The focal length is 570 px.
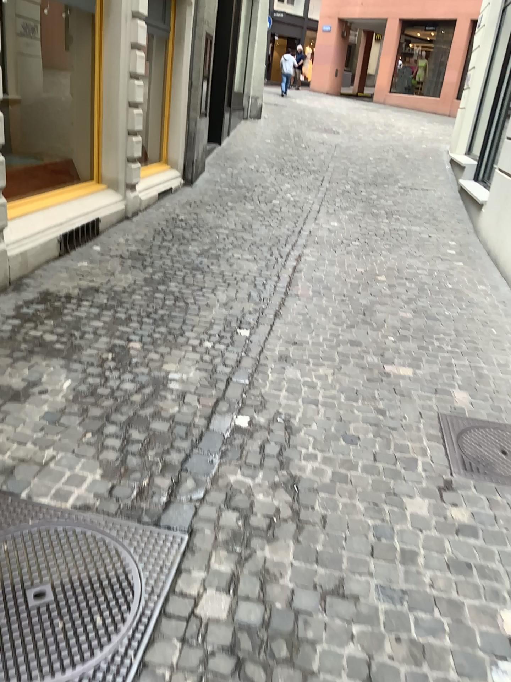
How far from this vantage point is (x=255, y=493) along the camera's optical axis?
244 centimetres

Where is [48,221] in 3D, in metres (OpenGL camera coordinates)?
(-1.78, 0.97, -4.90)

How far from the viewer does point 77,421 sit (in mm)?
2795

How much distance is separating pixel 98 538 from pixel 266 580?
636 millimetres

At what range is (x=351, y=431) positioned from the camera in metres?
2.95

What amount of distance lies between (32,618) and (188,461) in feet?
3.16

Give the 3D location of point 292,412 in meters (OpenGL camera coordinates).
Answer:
(0.21, -0.43, -3.07)

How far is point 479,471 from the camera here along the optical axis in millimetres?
2746

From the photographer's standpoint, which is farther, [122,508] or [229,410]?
[229,410]

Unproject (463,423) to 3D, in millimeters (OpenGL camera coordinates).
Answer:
(1153, -497, -3137)

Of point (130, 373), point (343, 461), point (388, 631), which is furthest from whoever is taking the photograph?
point (130, 373)

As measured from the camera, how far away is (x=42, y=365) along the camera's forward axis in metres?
3.30

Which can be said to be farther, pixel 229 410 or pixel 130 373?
pixel 130 373

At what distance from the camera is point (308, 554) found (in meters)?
2.14

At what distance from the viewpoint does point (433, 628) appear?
6.23ft

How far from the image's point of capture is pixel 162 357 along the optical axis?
356cm

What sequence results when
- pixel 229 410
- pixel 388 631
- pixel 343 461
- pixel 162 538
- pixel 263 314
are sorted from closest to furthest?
pixel 388 631, pixel 162 538, pixel 343 461, pixel 229 410, pixel 263 314

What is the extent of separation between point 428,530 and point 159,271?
3.22 metres

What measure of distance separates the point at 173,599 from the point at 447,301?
12.1 ft

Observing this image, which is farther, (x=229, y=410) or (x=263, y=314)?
(x=263, y=314)

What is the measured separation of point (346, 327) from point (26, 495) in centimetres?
258

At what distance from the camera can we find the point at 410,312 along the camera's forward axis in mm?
4559

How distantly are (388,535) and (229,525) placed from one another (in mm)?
641
